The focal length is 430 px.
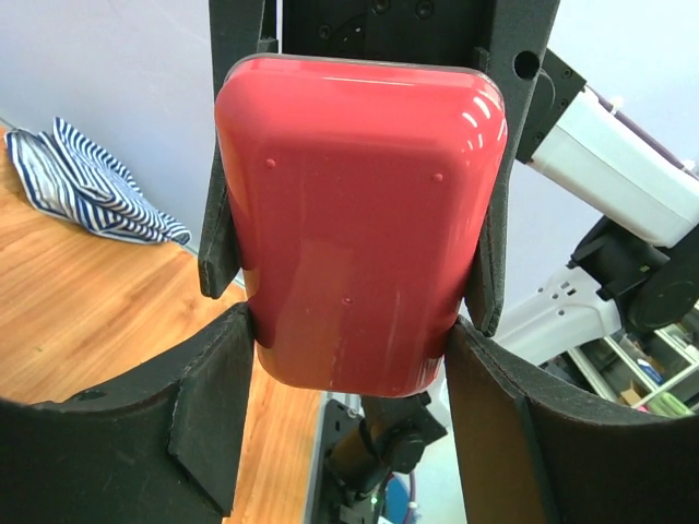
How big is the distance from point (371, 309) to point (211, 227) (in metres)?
0.047

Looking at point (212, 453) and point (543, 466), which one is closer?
point (543, 466)

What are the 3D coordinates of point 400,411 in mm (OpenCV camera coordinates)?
(42, 138, 404)

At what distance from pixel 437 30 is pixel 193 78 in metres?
0.563

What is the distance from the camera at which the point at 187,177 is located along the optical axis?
66.4cm

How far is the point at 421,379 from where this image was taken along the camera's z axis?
0.132 m

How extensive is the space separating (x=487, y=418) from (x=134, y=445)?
0.072m

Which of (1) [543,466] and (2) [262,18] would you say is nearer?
(1) [543,466]

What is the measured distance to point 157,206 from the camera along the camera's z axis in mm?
682

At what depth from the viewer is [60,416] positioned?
0.046m

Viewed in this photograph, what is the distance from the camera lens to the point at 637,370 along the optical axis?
3.363 m

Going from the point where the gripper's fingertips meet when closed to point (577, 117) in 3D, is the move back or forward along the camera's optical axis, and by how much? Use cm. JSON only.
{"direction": "forward", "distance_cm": 11.4}

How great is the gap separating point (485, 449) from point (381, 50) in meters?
0.132

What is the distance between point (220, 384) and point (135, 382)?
0.76 inches

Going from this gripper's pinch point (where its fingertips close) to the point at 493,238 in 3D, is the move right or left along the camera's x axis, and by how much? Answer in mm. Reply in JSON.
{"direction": "right", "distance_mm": 37}

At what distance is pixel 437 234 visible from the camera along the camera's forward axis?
97 mm

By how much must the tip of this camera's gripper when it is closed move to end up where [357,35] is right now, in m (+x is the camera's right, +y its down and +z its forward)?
(0.001, -0.102, 0.004)

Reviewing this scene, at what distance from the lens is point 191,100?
62.0cm

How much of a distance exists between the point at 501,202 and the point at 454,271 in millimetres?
25

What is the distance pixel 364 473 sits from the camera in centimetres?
44.1

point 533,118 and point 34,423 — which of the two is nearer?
point 34,423

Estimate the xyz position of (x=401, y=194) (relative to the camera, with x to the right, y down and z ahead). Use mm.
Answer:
(10, -15, 91)

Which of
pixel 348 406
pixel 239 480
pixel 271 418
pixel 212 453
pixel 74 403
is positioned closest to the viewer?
pixel 74 403

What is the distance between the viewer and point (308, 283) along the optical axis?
0.360ft

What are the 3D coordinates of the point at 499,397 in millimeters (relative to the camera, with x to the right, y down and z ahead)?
(30, 27, 88)

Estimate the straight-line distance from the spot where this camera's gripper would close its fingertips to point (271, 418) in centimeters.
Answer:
37.1

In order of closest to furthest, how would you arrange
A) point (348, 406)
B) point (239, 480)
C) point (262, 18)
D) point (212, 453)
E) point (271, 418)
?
point (212, 453)
point (262, 18)
point (239, 480)
point (271, 418)
point (348, 406)
